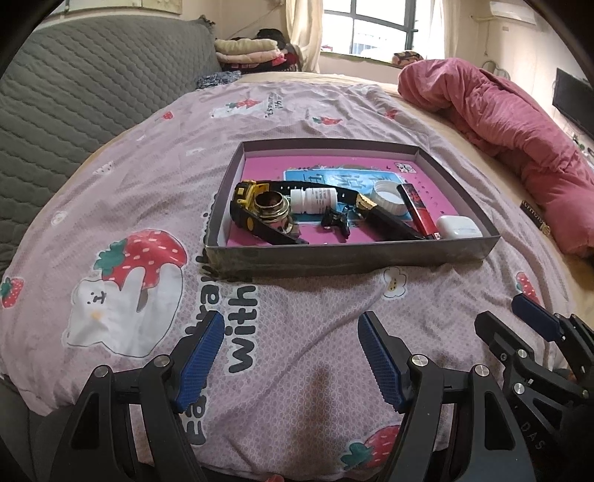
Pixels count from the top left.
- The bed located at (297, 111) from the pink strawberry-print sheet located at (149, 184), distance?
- 40.7 centimetres.
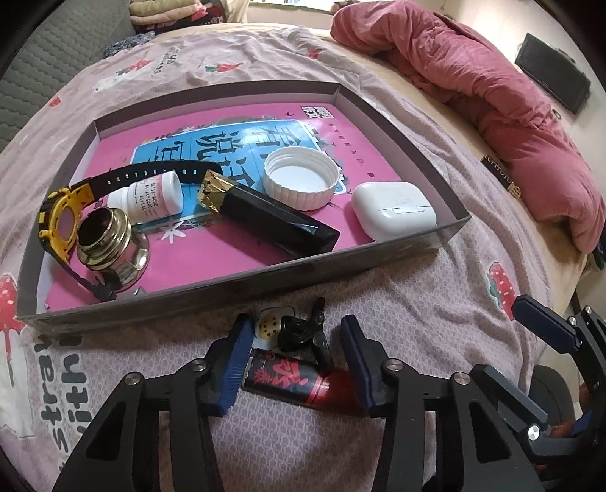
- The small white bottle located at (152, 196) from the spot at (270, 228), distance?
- 7.1 centimetres.
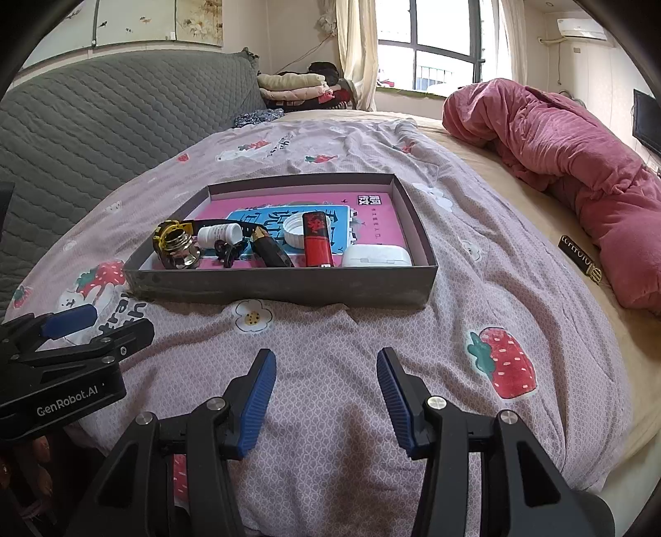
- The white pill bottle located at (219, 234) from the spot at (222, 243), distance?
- 1.3 centimetres.
